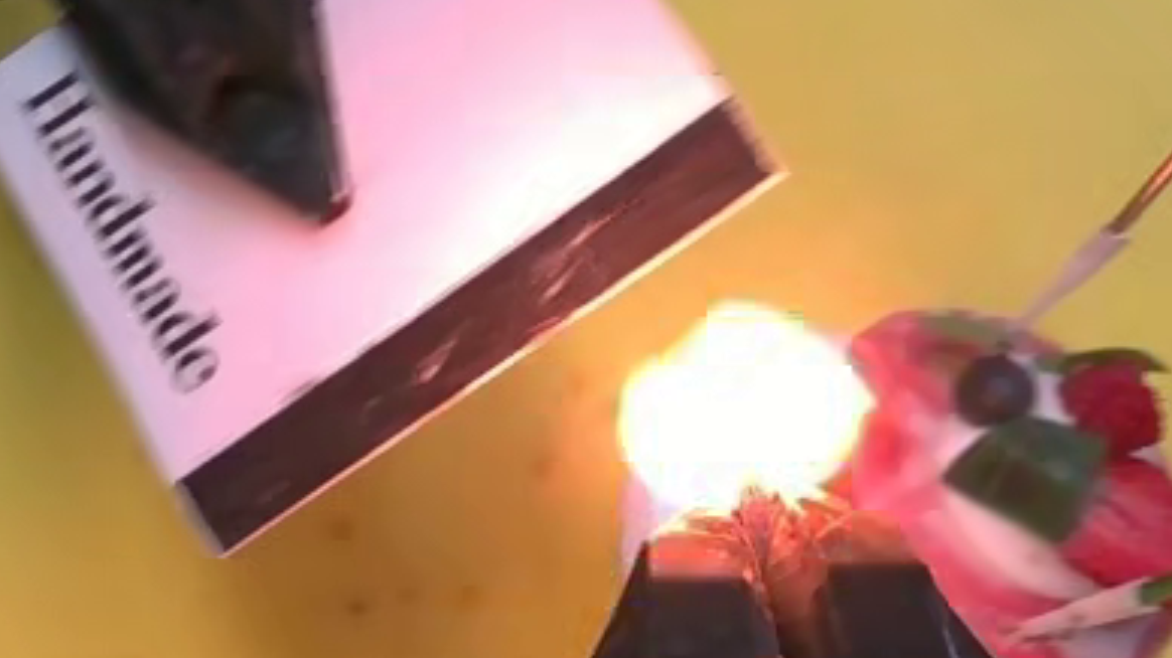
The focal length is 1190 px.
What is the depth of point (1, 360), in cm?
24.1
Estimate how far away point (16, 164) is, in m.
0.14
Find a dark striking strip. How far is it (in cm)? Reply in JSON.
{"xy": [560, 270], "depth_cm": 13.8}
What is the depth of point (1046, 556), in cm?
17.2
